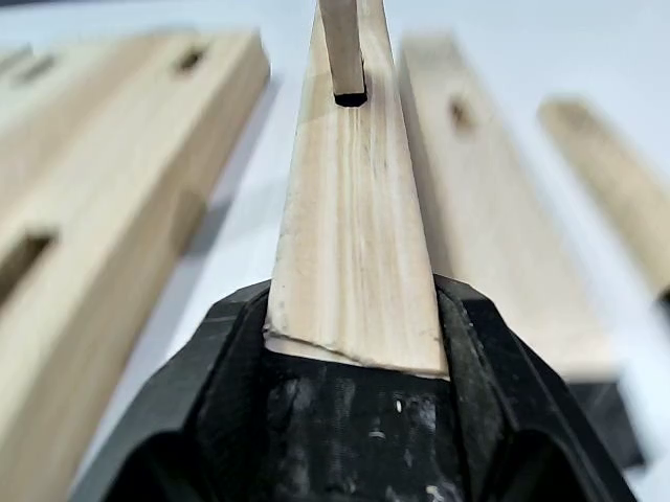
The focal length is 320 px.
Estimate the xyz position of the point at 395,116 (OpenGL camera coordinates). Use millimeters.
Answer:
(18, 58, -123)

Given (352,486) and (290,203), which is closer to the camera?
(352,486)

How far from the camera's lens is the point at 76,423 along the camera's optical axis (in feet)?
0.315

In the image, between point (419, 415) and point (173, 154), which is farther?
point (173, 154)

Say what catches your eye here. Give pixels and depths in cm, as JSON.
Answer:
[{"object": "leg", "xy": [350, 219], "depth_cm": 9.7}]

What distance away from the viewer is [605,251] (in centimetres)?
13.8

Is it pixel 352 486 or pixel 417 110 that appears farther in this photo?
pixel 417 110

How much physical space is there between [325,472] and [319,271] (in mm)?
46

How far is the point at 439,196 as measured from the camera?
0.133 m

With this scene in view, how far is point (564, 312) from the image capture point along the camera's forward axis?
0.098 metres

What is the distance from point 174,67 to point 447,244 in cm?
20.2

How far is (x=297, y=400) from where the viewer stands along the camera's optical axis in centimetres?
7.3

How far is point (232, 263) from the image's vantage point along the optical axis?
13.9 centimetres

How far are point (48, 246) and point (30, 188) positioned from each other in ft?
0.137

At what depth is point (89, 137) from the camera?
0.153 metres

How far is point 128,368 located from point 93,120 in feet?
0.437

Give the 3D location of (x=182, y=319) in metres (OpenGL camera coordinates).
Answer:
(-0.064, -0.020, -0.123)

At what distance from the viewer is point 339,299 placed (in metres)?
0.082
